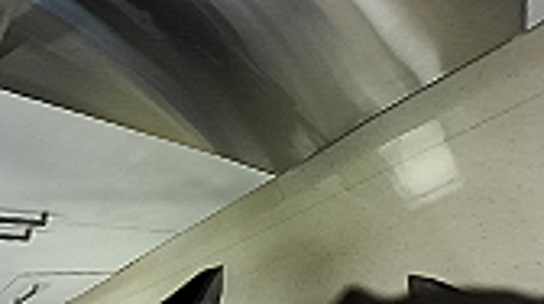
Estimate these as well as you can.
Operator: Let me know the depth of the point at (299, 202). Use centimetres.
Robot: I'd say 89.5 cm.
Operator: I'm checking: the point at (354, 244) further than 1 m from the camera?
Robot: No.
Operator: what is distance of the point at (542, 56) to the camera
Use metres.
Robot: Looks like 0.620 m.
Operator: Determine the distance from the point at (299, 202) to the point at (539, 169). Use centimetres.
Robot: About 55.9 cm apart.
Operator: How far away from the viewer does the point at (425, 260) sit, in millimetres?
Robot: Approximately 664 mm.
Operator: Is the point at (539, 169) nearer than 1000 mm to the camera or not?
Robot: Yes.
